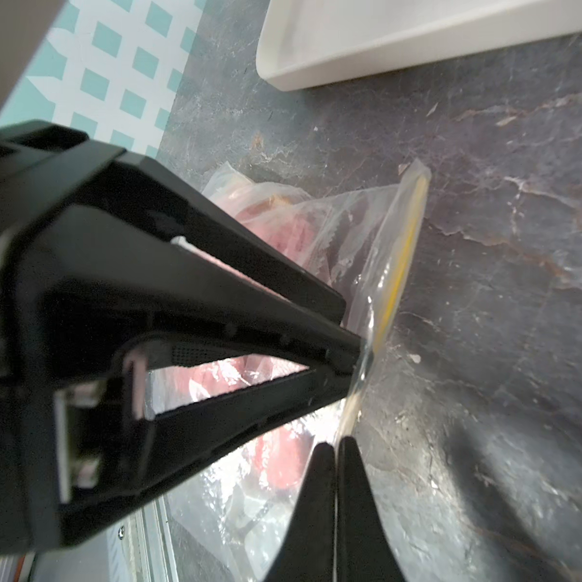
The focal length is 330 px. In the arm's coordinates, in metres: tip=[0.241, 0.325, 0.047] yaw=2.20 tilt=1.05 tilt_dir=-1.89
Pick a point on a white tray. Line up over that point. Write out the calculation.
White tray: at (327, 41)
Spot straight below the gripper: (403, 453)
Offset right in the image ~ -0.033 m
Offset up in the image ~ 0.212 m
Image right, in the arm's axes = (cos(yaw), sin(yaw)) = (cos(2.20), sin(2.20)) = (-0.589, 0.808)
Image up, in the arm's axes = (-sin(yaw), cos(yaw)) = (-0.808, -0.589)
Move = offset right * image right + offset up * image up = -0.033 * (-0.589, 0.808) + 0.212 * (-0.808, -0.589) = (-0.152, -0.152) m
New position = tip + move = (0.241, 0.325) + (-0.152, -0.152) = (0.089, 0.173) m
Distance to move = sqrt((-0.152)**2 + (-0.152)**2) = 0.215 m
Lined up to begin with (within 0.02 m)? 0.215 >= 0.02, so no
